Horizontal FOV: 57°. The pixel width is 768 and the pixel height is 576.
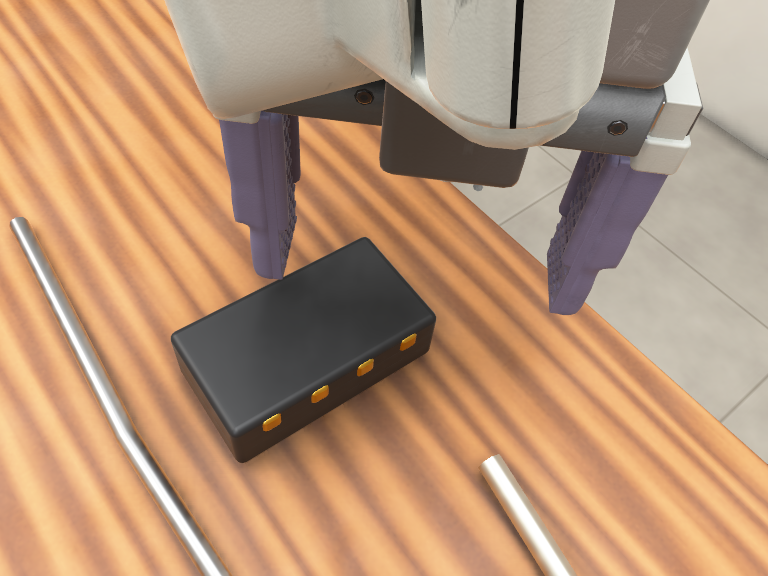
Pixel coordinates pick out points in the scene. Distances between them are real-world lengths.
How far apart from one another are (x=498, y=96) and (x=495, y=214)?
4.217 ft

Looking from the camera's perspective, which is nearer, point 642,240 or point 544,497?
point 544,497

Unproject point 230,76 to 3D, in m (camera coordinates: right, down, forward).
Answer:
(-0.022, -0.031, 0.104)

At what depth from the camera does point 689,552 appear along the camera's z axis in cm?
25.6

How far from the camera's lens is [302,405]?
25.5 cm

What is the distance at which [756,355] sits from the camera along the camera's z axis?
3.929 ft

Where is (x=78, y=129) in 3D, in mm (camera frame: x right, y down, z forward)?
(-154, -80, 359)

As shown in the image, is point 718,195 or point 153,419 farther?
point 718,195

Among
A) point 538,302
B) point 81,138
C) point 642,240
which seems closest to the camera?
point 538,302

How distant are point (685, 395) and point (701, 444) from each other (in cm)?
2.1

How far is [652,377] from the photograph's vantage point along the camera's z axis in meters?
0.297

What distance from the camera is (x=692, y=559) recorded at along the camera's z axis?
254 mm

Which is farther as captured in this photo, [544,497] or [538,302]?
[538,302]

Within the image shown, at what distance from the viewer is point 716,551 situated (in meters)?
0.257

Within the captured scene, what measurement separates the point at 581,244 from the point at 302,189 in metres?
0.164

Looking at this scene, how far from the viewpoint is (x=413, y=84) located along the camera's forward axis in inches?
3.60

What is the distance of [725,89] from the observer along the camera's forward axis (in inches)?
58.29

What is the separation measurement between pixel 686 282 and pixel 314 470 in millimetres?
1167

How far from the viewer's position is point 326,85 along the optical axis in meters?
0.113

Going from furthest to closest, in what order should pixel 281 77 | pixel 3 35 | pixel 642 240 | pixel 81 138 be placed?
pixel 642 240 → pixel 3 35 → pixel 81 138 → pixel 281 77

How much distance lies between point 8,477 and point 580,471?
210 mm

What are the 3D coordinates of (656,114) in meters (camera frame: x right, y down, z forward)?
(0.064, -0.040, 0.166)

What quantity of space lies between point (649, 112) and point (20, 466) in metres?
0.239
